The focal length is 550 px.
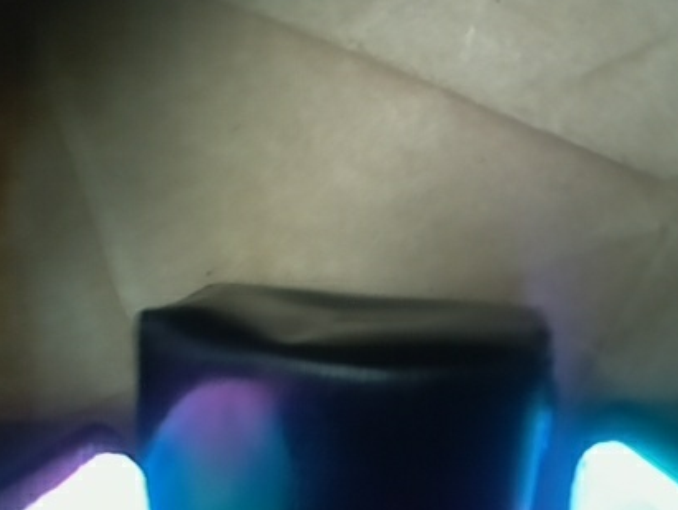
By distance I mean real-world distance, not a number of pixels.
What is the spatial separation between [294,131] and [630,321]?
0.162ft

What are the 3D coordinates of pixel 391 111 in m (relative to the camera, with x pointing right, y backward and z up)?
(0.007, -0.071, 0.019)

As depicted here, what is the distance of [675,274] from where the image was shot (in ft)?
0.208

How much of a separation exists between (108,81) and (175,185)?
0.019 meters

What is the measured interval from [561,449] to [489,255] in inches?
1.04

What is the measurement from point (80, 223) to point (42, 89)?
22mm

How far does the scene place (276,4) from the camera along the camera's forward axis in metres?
0.074

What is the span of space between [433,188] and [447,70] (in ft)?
0.049

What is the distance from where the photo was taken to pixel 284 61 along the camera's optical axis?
74mm

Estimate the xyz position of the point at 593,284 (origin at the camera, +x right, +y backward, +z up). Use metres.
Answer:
(0.031, -0.066, -0.004)

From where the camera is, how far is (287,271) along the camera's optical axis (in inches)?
3.00

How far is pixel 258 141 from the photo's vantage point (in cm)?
7.6

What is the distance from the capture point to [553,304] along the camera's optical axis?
0.067 meters

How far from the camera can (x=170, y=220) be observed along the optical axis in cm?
8.0

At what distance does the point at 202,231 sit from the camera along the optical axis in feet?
0.259

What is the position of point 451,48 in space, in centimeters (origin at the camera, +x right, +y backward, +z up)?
(1.4, -6.8, 2.6)

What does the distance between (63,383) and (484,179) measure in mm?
69

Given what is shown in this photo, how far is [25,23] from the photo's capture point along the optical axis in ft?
0.271
